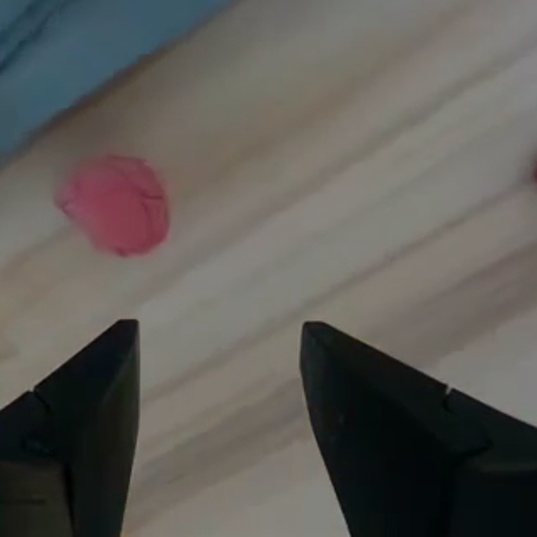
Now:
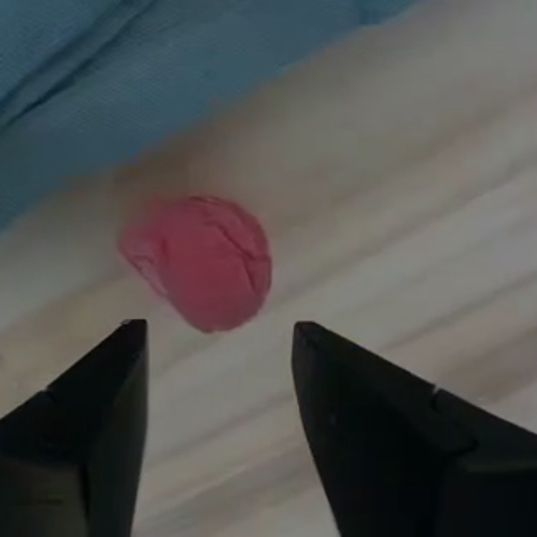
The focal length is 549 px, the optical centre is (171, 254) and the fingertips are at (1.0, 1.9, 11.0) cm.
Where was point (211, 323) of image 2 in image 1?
[119, 246]
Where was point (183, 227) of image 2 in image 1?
[101, 179]
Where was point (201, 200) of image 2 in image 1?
[115, 158]
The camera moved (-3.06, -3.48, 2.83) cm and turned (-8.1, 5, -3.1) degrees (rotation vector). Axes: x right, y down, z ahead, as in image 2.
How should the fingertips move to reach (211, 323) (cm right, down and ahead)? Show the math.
In image 1: (119, 246)
Lens distortion: small
Corrected for the turn = (119, 246) rotated by (8.1, -5, 3.1) degrees = (72, 163)
Shift in y = 163 - 323 = -160 px
Pixels from centre = 163 - 254 = -91 px
Depth = (focal length * move down - pixels from centre * move ahead) / shift = (549 * (-3.48) - (-91) * 2.83) / (-160) = (-1910.52 - (-257.53)) / (-160) = -1652.99 / (-160) = 10.3 cm
Right of the camera = (x - centre x) * depth / focal length = (211 - 171) * 10.3 / 549 = 0.8 cm
Down from the camera = (y - centre y) * depth / focal length = (323 - 254) * 10.3 / 549 = 1.3 cm
Offset = (right, down, depth) - fingertips = (0.8, 1.3, 10.3) - (1.0, 1.9, 11.0) = (-0.2, -0.6, -0.7) cm
Would the fingertips close on that exact spot? yes
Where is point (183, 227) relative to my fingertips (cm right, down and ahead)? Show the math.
In image 1: (101, 179)
Lens distortion: small
Corrected for the turn = (101, 179) rotated by (8.1, -5, 3.1) degrees = (55, 91)
Shift in y = 91 - 227 = -136 px
Pixels from centre = 91 - 254 = -163 px
Depth = (focal length * move down - pixels from centre * move ahead) / shift = (549 * (-3.48) - (-163) * 2.83) / (-136) = (-1910.52 - (-461.29)) / (-136) = -1449.23 / (-136) = 10.7 cm
Right of the camera = (x - centre x) * depth / focal length = (183 - 171) * 10.7 / 549 = 0.2 cm
Down from the camera = (y - centre y) * depth / focal length = (227 - 254) * 10.7 / 549 = -0.5 cm
Offset = (right, down, depth) - fingertips = (0.2, -0.5, 10.7) - (1.0, 1.9, 11.0) = (-0.8, -2.4, -0.3) cm
Would the fingertips close on that exact spot? no
